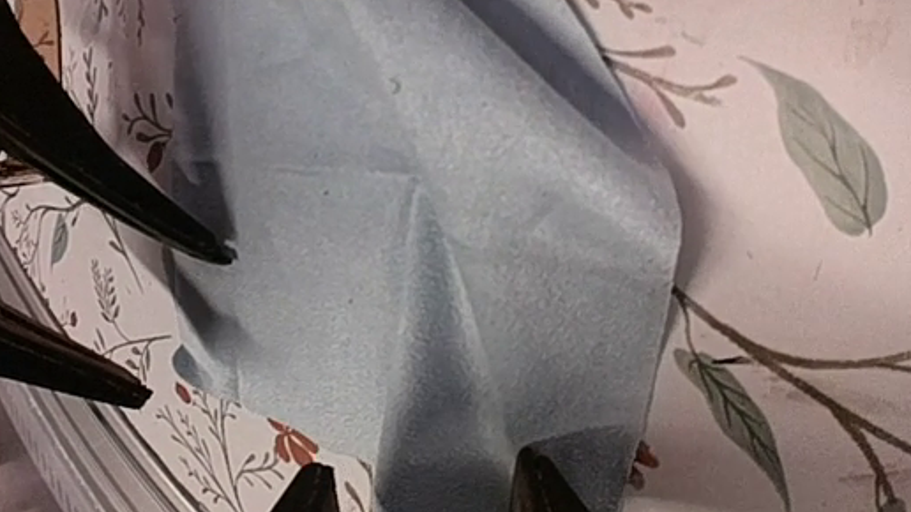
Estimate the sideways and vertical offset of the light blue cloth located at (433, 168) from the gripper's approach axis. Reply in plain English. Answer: The gripper should go 0.1 centimeters to the right and 4.7 centimeters up.
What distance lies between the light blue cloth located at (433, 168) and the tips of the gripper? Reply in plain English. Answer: I estimate 5.4 centimeters.
